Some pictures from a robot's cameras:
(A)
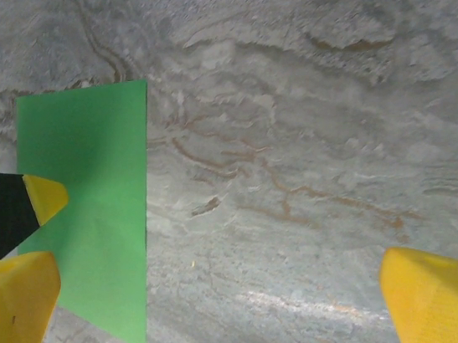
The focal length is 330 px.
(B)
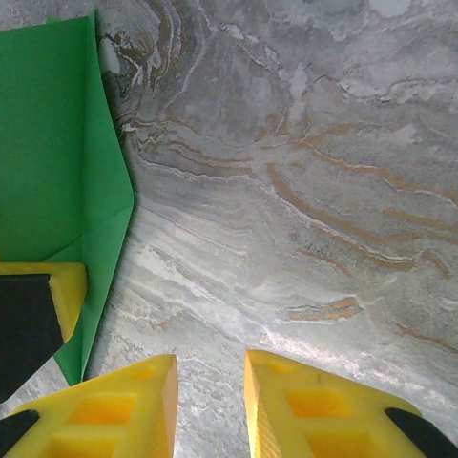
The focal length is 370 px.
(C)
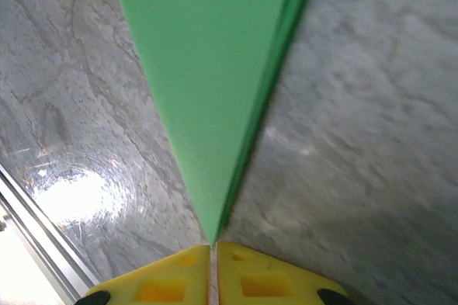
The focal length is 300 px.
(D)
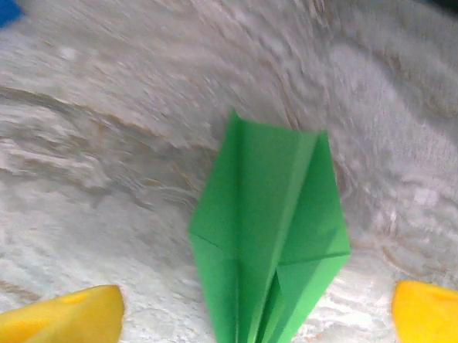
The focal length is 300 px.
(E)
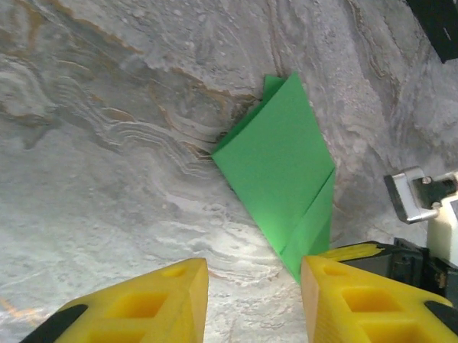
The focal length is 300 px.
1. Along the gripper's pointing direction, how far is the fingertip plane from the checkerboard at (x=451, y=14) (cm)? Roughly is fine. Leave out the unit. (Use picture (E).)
29
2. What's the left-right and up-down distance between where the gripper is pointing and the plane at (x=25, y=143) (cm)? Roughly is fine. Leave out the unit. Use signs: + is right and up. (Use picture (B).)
[-8, +4]
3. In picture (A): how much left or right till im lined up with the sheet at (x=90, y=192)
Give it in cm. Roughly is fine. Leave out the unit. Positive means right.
-10
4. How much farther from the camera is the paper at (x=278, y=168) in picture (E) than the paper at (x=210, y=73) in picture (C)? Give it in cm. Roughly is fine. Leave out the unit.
15
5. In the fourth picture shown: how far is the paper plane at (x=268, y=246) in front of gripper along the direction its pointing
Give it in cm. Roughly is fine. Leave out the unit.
10
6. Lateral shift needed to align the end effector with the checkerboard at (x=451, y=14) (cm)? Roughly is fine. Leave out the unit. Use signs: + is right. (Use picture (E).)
+22
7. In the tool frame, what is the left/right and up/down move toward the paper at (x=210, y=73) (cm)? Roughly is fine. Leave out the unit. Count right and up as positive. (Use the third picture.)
[+0, +5]
